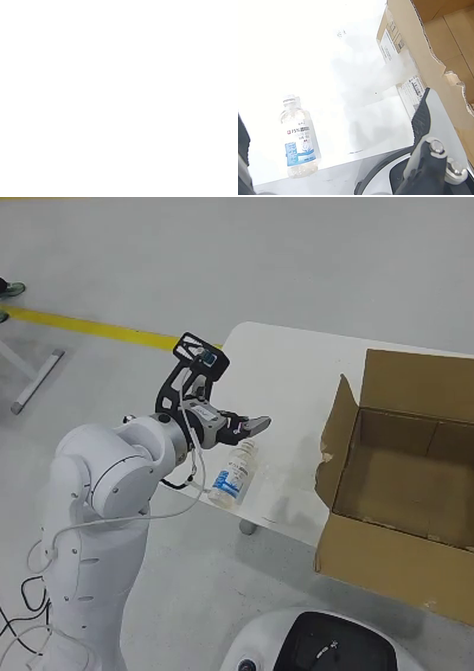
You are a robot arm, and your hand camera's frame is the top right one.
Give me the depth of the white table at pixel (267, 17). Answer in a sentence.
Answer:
In this image, the depth of the white table at pixel (267, 17) is roughly 45.7 cm.
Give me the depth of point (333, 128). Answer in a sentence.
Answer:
In this image, the depth of point (333, 128) is roughly 45.0 cm.
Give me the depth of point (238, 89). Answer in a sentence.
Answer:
In this image, the depth of point (238, 89) is roughly 44.0 cm.
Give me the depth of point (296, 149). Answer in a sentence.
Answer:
In this image, the depth of point (296, 149) is roughly 41.1 cm.
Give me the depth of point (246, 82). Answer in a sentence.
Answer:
In this image, the depth of point (246, 82) is roughly 44.2 cm.
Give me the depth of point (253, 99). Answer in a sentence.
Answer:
In this image, the depth of point (253, 99) is roughly 44.1 cm.
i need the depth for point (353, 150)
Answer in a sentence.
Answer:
By my estimate, point (353, 150) is 45.1 cm from the camera.
